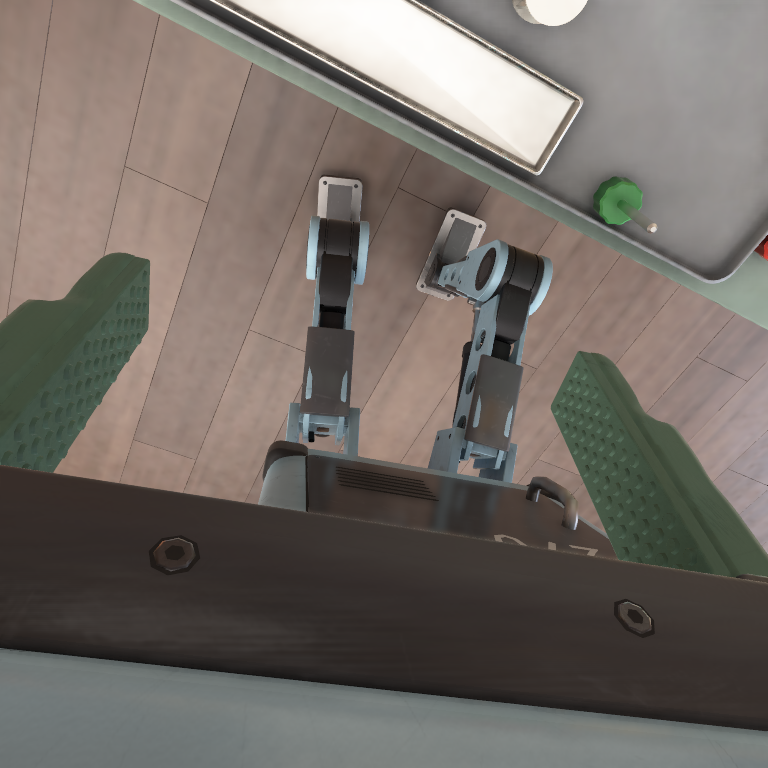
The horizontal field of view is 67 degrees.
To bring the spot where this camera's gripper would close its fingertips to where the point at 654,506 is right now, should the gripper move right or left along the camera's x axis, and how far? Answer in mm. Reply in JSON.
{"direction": "right", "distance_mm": 56}

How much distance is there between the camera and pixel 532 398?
1.572 metres

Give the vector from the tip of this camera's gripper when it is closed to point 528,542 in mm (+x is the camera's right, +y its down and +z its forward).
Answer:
(113, 131, 283)

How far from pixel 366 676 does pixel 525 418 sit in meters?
1.608

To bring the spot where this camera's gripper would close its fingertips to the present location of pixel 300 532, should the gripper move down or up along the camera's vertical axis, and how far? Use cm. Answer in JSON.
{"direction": "down", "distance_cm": 2.8}

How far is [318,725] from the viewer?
4.7 centimetres

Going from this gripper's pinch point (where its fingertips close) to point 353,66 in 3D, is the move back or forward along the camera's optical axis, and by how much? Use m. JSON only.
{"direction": "forward", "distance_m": 0.297}

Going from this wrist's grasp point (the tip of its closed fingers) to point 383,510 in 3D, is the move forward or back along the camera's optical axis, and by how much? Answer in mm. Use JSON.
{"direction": "forward", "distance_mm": 290}

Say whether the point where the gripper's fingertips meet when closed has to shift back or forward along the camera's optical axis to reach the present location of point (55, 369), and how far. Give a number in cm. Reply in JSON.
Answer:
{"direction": "back", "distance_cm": 5.6}

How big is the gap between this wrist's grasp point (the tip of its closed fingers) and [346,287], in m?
0.683

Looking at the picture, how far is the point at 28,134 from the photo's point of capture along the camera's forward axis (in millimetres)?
1179

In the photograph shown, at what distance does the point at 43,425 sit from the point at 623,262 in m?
1.439

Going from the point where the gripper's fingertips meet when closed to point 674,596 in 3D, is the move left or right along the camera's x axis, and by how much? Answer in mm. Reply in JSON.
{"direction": "right", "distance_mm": 39}

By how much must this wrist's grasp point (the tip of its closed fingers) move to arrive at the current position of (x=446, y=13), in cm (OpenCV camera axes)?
(5.1, -26.7, 28.2)

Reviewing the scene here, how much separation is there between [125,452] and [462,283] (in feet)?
3.804

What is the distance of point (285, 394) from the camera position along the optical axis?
1.547 metres

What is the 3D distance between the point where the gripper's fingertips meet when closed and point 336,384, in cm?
62.3

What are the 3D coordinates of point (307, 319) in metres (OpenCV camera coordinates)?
(-0.189, -0.159, 1.425)

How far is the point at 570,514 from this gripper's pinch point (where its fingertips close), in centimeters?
40.7

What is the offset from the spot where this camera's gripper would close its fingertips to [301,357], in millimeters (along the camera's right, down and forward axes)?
(-208, -56, 1332)
